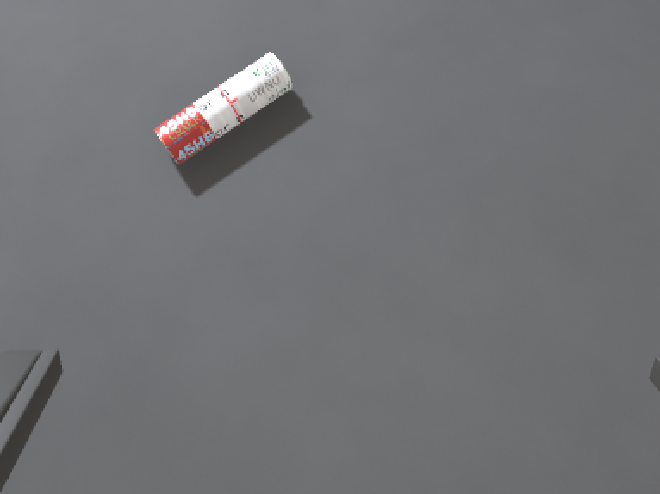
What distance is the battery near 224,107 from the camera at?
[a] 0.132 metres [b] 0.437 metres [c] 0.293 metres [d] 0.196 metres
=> c
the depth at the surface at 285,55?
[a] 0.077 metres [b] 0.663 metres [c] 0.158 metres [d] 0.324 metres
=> d
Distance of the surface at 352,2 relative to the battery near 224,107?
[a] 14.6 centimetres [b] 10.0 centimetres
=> b
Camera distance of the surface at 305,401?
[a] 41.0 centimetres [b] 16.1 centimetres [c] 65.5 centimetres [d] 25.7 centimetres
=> d
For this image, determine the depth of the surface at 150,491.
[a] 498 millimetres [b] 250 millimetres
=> b
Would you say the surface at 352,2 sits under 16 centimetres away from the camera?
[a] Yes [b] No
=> b
